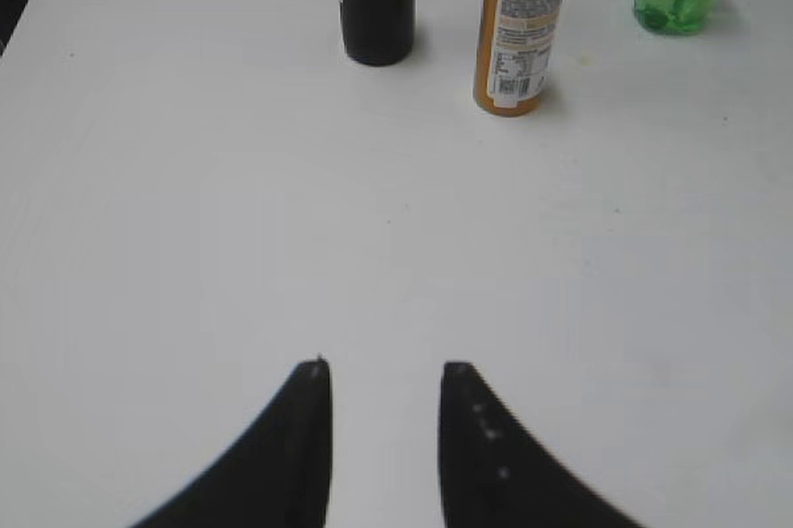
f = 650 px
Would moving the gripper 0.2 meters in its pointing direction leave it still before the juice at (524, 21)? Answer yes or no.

Yes.

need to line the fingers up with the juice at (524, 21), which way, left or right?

I'd say right.

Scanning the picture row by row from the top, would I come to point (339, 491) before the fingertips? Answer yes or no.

No.

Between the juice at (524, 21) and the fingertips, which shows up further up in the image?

The juice at (524, 21) is further up in the image.

